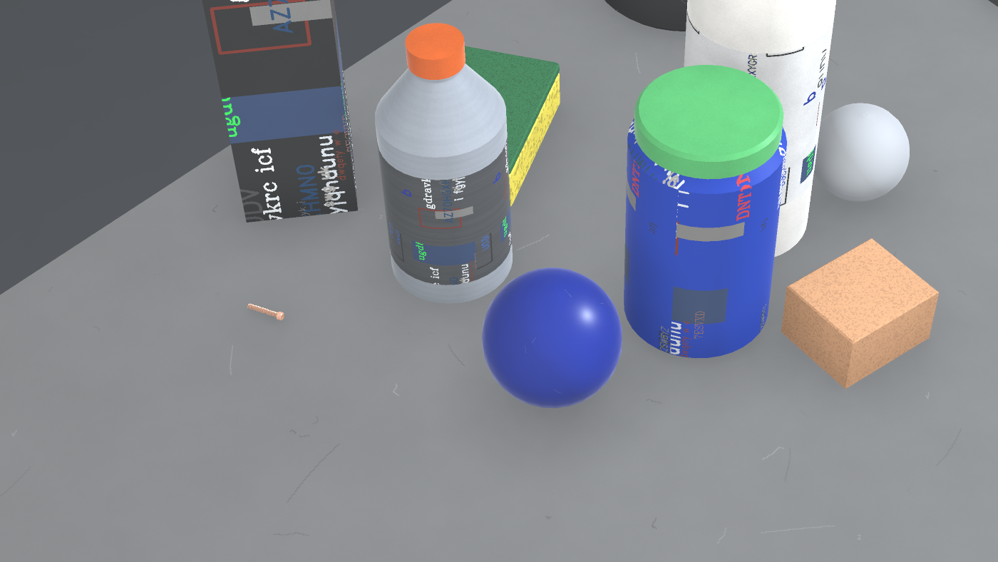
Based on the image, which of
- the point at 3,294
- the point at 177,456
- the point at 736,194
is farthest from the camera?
the point at 3,294

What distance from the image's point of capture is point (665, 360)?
36.11 inches

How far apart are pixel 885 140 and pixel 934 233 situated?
6.4 cm

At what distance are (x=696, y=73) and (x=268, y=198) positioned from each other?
0.276 meters

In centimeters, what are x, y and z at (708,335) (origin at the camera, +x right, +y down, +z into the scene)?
(11.1, 2.9, 89.7)

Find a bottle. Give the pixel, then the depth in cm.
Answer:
[445, 172], 88.1 cm

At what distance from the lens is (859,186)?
96.6 centimetres

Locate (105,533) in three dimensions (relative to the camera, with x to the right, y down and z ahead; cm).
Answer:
(-19.7, 12.6, 85.2)

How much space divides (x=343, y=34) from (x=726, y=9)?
1511 mm

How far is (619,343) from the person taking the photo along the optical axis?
0.870 metres

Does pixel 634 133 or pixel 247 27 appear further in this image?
pixel 247 27

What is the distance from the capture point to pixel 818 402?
0.893 m

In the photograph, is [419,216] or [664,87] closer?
[664,87]

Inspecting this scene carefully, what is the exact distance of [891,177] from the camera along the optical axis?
0.966 metres

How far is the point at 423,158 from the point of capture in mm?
875

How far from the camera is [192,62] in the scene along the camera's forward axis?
228.0 centimetres

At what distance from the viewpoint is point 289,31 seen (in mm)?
908

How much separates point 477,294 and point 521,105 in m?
0.134

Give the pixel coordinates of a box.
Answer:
(858, 312)
